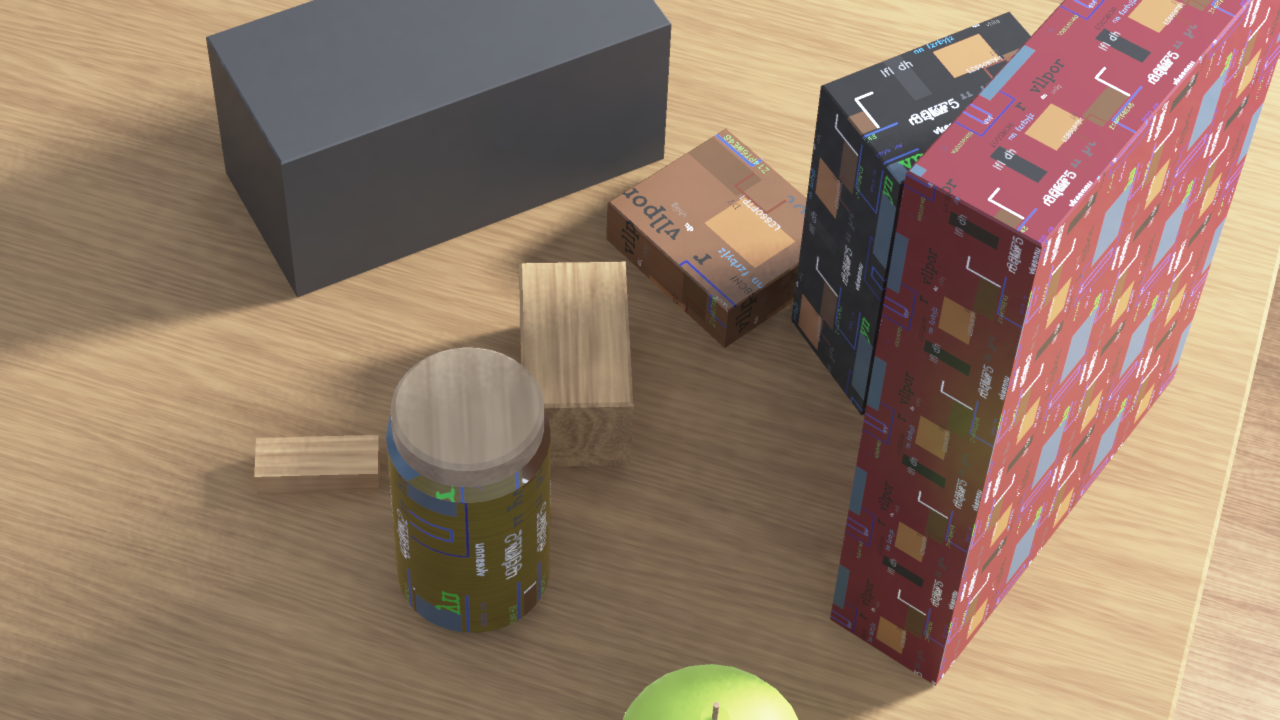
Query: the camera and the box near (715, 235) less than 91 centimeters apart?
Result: no
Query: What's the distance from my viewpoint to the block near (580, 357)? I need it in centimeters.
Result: about 111.8 centimeters
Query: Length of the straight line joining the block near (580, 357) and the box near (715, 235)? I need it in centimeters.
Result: about 10.8 centimeters
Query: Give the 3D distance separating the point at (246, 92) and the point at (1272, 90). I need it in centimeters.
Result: about 51.8 centimeters
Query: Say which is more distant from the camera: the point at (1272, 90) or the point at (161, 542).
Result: the point at (1272, 90)
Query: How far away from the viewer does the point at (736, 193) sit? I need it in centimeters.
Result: about 120.3 centimeters
